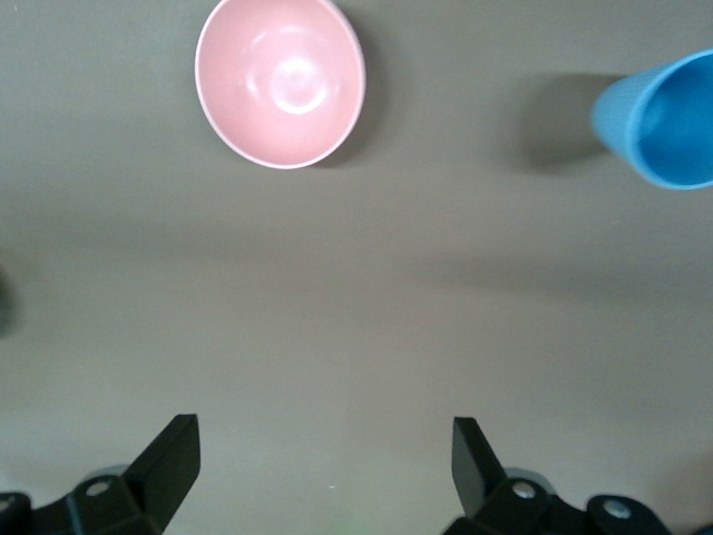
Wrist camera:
**do i go right to grab the blue cup?**
Yes

**How far do the arm's fingertips sit from the bowl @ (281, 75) in inches?**
12.4 inches

**How far does the arm still need to advance before the fingertips are even with the blue cup in inches?**
8.3 inches

